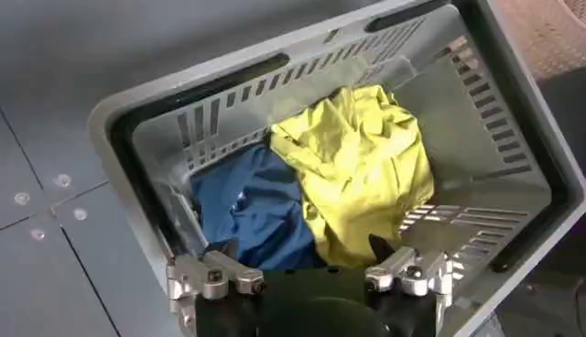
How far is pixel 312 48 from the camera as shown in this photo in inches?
11.12

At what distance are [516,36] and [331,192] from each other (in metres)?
0.448

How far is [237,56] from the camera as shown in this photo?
24.2 centimetres

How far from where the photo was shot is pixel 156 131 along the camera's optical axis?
0.253m

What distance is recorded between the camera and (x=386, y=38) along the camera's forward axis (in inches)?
14.09

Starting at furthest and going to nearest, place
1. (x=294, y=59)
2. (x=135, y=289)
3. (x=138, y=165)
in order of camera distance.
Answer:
1. (x=135, y=289)
2. (x=294, y=59)
3. (x=138, y=165)

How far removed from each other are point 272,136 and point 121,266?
268mm

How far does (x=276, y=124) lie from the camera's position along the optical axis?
16.74 inches

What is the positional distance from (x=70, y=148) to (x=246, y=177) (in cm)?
24.5

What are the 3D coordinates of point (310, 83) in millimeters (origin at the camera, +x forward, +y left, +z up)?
(358, -20, 105)

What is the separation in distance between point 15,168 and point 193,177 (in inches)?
8.77

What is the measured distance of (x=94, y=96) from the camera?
43.0 centimetres

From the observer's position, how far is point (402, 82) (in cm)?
47.6

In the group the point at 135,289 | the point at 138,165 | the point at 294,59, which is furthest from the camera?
the point at 135,289

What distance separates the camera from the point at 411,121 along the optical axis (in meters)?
0.445

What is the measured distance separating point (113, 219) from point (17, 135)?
0.162 m

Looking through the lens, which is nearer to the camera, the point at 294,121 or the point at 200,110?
the point at 200,110

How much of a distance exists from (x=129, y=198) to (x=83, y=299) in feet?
0.926

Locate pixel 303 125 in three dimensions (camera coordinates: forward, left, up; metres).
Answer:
(0.437, -0.014, 0.068)

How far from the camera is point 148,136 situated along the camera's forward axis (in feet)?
0.836

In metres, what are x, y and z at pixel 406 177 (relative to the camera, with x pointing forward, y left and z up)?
(0.438, -0.163, -0.007)

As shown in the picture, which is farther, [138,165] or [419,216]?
[419,216]

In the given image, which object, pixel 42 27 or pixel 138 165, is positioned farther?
pixel 42 27
